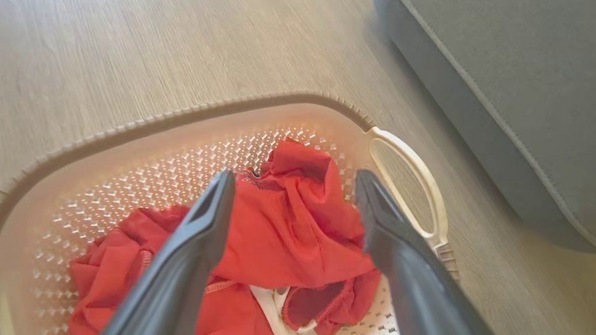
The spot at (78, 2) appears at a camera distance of 41 cm.
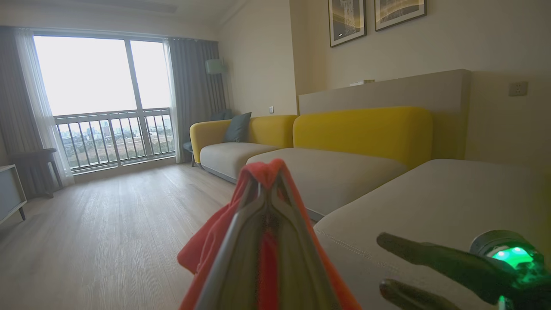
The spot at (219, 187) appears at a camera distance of 213 cm.
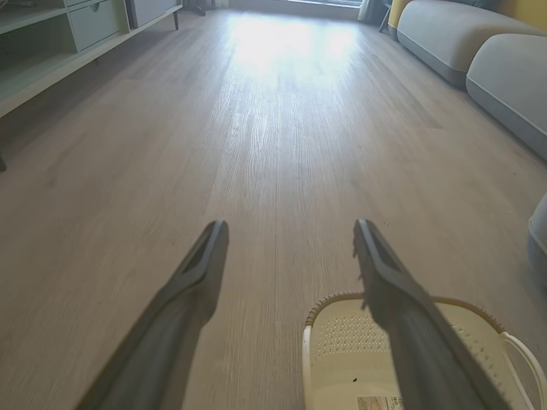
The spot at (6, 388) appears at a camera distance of 52 cm.
